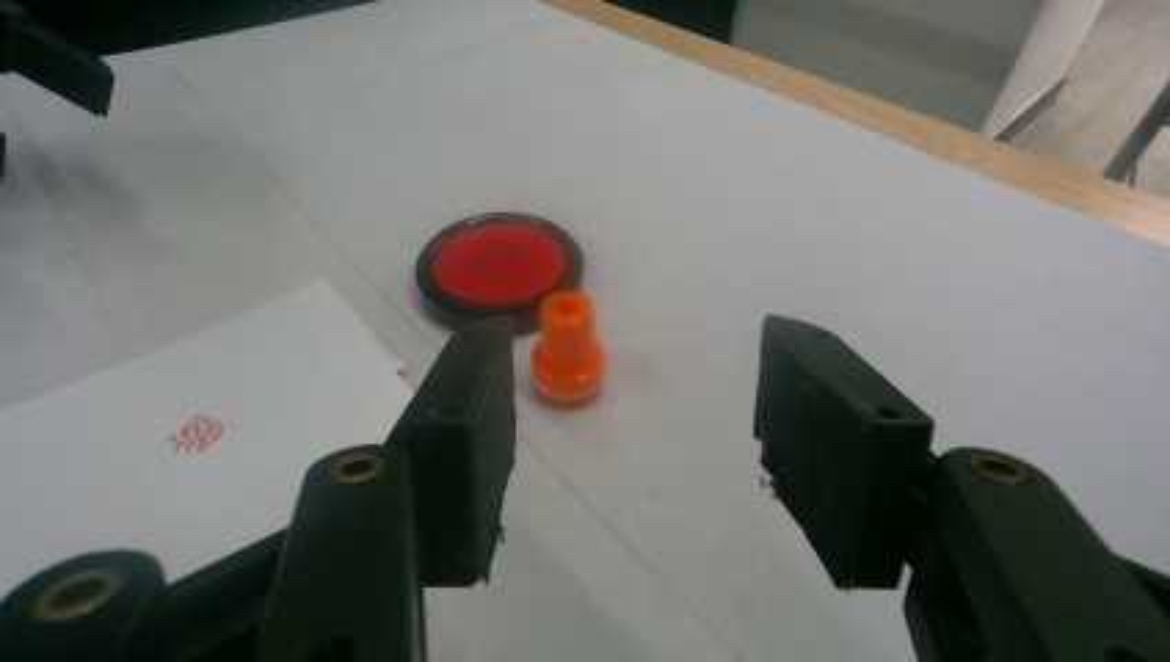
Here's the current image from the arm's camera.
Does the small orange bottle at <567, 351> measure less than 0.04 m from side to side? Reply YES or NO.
YES
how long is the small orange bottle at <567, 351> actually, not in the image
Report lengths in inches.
1.6
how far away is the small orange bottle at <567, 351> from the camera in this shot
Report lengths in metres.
0.196
